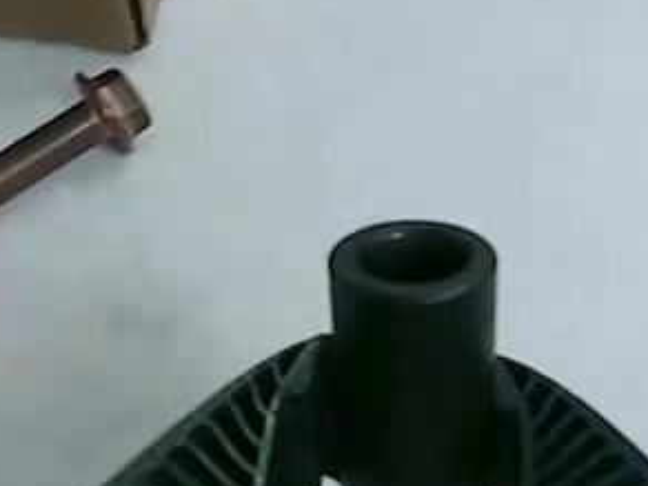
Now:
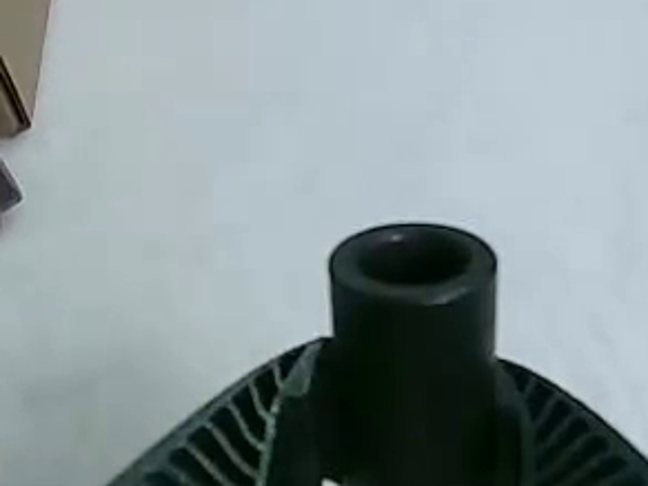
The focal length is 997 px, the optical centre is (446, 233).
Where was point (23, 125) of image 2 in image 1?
[141, 41]
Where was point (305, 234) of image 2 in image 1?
[411, 188]
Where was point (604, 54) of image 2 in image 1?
out of view
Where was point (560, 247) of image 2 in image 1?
out of view
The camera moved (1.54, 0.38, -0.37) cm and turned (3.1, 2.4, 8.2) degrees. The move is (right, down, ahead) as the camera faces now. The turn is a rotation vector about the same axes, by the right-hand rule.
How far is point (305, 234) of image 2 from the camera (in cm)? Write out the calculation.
Match in image 1: (411, 188)
Lens distortion: small
Corrected for the turn = (411, 188) rotated by (-3.1, -2.4, -8.2) degrees = (367, 250)
Disparity in x = 367 - 305 = 62 px
Pixels from centre = 367 - 446 = -79 px
Depth = (focal length * move right - pixels from centre * move ahead) / disparity = (997 * 1.54 - (-79) * (-0.37)) / 62 = (1535.38 - 29.23) / 62 = 1506.15 / 62 = 24.3 cm
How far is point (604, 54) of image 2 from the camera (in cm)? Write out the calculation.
Match in image 1: out of view, so can't triangulate
Estimated depth ~ 27.5 cm
